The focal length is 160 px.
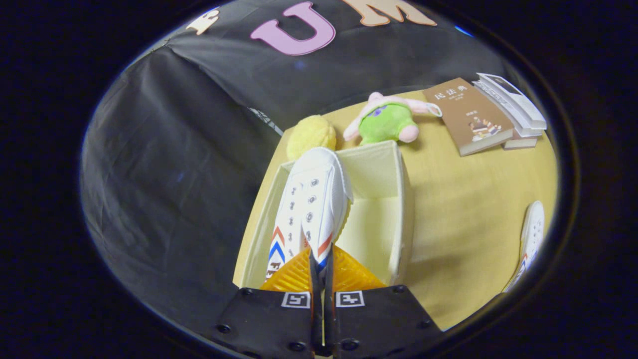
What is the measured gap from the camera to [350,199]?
15.8 centimetres

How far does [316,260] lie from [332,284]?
36 mm

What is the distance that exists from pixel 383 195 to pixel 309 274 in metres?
0.245

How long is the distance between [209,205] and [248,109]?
1.973ft

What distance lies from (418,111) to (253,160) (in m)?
0.745

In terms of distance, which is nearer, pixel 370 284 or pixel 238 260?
pixel 370 284

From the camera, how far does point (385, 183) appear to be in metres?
0.256

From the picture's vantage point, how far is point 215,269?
0.529m

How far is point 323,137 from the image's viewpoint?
16.70 inches

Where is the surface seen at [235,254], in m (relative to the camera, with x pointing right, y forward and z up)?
(-0.412, 0.627, -0.368)

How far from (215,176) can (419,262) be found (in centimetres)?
78.2

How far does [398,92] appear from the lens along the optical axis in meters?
0.538

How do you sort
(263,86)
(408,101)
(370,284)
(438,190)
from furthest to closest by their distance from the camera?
(263,86) > (408,101) > (438,190) > (370,284)

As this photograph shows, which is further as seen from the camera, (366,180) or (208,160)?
(208,160)

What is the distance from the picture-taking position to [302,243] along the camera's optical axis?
136mm

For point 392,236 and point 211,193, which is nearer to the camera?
point 392,236

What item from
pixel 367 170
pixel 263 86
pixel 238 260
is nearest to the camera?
pixel 367 170

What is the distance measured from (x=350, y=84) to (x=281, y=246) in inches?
28.27

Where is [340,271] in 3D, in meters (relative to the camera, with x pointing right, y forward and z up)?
(0.013, 0.099, -0.069)

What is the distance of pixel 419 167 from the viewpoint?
0.311 metres

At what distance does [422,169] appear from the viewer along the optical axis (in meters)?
0.305

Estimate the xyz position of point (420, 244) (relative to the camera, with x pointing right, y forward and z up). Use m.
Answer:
(0.179, 0.242, -0.123)

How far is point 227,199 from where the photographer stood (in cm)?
64.8
